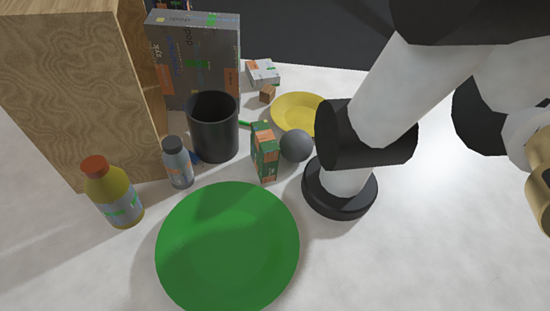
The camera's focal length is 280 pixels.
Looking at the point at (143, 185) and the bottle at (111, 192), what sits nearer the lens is the bottle at (111, 192).
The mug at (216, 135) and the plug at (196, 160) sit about 8.1 cm from each other.
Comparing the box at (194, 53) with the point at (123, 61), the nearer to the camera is the point at (123, 61).
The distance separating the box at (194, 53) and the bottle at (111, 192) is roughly 28.9 cm.
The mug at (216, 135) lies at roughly 48.4 cm from the camera.
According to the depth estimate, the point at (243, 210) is 48.0 cm from the camera.
